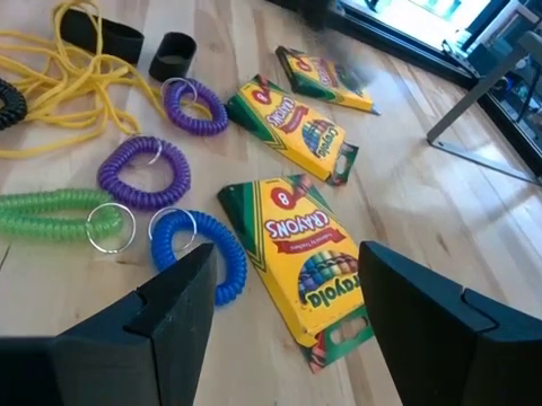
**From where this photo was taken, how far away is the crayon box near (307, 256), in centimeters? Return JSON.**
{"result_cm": 21.4}

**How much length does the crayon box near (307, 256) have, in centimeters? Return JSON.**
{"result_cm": 11.3}

